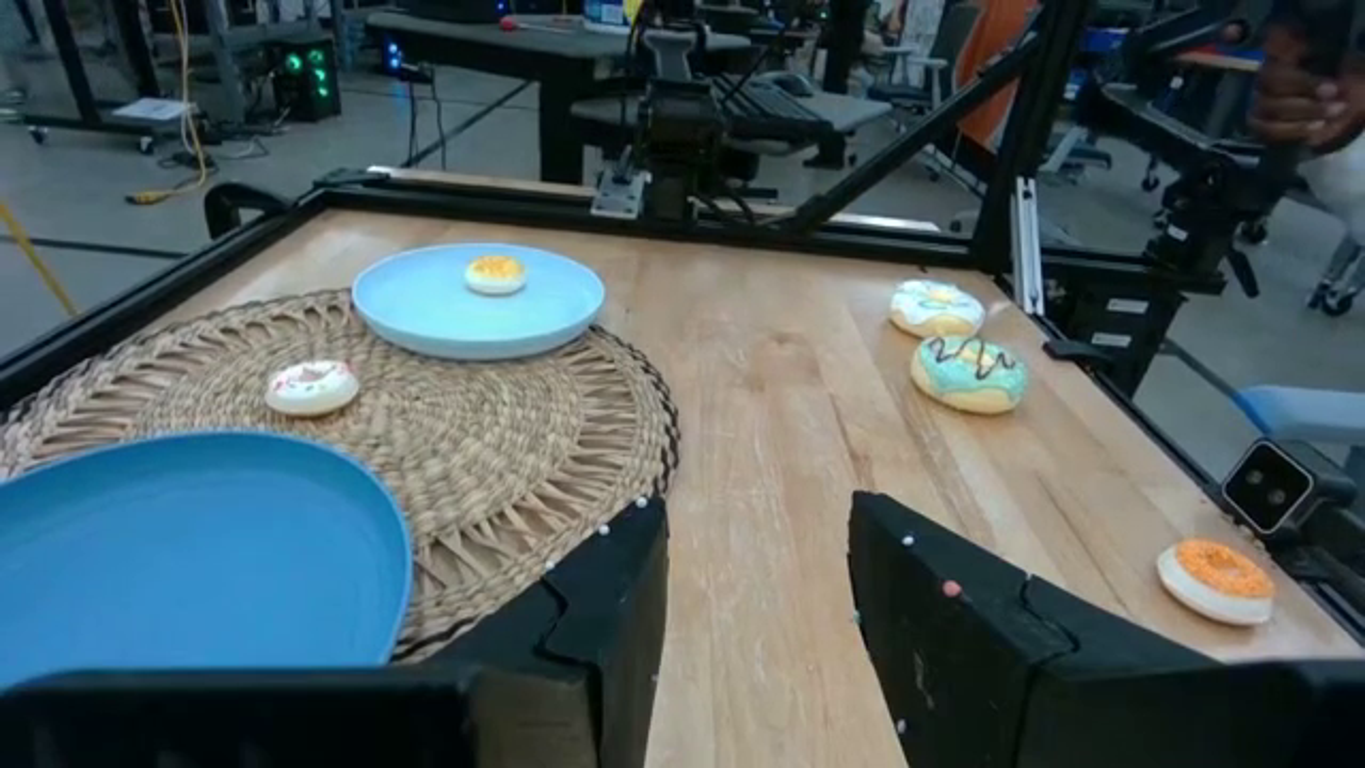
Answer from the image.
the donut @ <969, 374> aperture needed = 7.8 cm
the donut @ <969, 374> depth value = 48.6 cm
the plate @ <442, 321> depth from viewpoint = 51.2 cm
